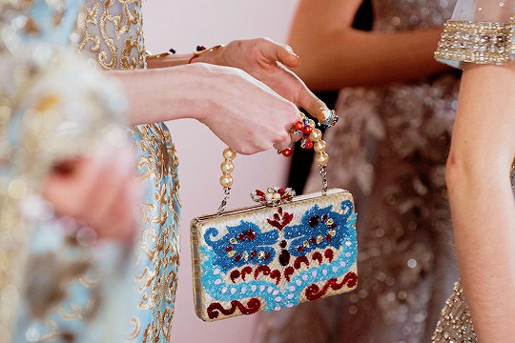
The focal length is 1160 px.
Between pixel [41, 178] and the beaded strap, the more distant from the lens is the beaded strap.
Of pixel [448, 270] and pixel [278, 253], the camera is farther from pixel [448, 270].
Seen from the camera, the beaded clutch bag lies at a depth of 1.24 m.
